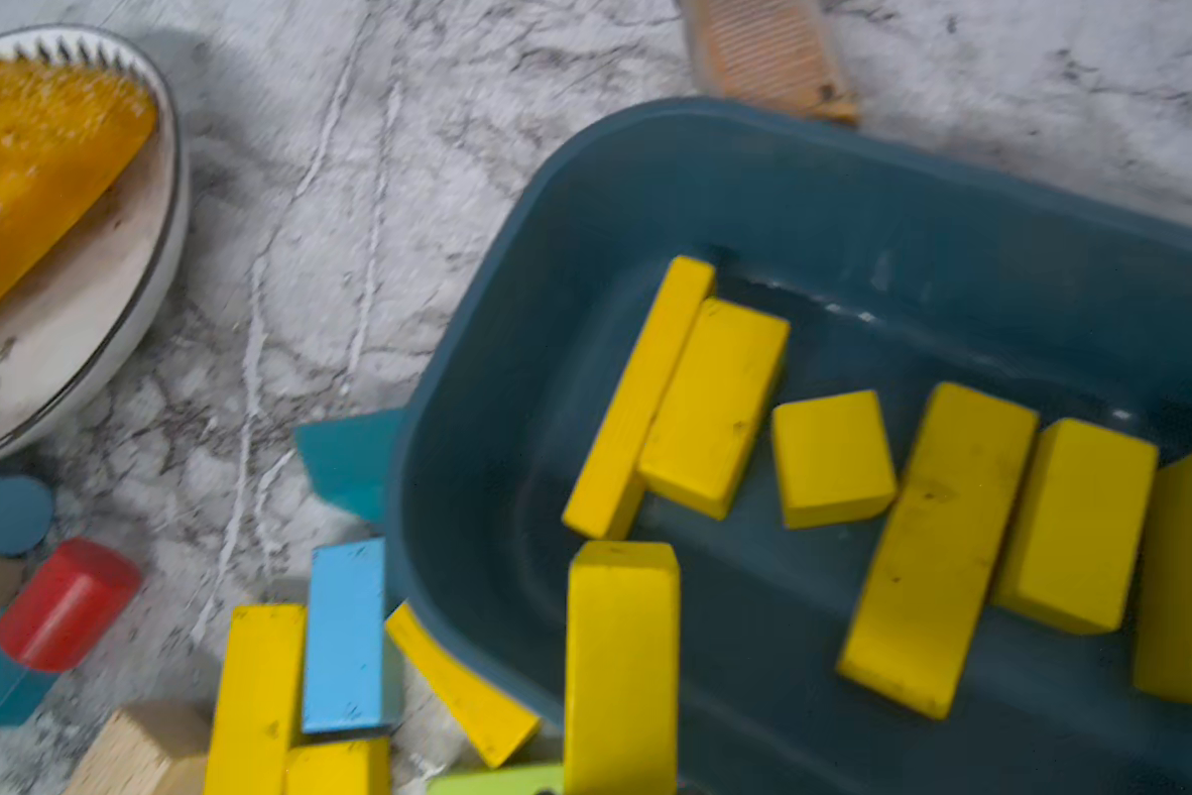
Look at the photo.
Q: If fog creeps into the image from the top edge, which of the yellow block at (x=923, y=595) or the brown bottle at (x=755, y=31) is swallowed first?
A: the brown bottle
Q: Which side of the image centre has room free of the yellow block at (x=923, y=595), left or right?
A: left
